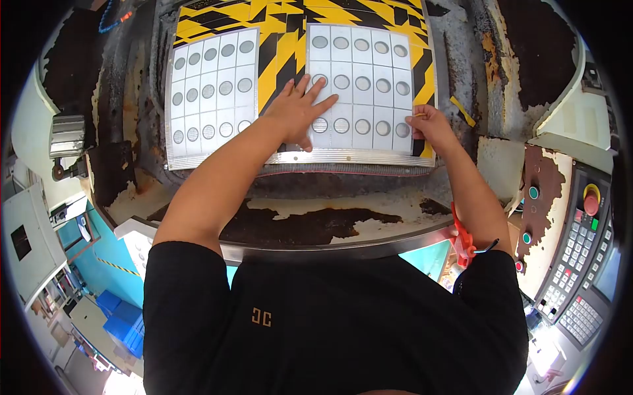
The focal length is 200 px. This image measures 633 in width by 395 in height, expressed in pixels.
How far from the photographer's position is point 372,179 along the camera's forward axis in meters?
0.64

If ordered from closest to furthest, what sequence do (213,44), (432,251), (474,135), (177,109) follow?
(213,44) < (177,109) < (474,135) < (432,251)

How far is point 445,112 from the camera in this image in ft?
1.91

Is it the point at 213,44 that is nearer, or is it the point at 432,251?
the point at 213,44

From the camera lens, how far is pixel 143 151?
55.2cm

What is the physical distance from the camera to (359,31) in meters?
0.33

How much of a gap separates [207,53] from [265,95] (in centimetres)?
19.5

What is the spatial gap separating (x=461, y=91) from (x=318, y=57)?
576mm

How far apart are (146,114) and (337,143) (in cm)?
73.3

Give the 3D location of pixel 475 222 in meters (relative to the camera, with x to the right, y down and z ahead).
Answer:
(0.269, 0.040, 0.265)

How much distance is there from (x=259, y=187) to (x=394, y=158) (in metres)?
0.42

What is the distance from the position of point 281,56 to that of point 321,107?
0.16m

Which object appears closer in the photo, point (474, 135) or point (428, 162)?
point (428, 162)

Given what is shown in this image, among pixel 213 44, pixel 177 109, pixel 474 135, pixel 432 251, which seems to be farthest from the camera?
pixel 432 251

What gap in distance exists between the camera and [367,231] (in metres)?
0.43

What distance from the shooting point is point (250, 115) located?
39.4 cm

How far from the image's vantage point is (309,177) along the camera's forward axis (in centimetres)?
63.6

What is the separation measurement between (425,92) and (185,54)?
0.59m

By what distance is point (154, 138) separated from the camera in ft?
1.83

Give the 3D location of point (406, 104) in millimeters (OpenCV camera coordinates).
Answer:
(200, -211, 387)

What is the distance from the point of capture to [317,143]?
424 mm

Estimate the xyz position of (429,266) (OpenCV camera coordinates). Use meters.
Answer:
(0.964, 0.568, 1.471)

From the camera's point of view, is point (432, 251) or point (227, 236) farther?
point (432, 251)
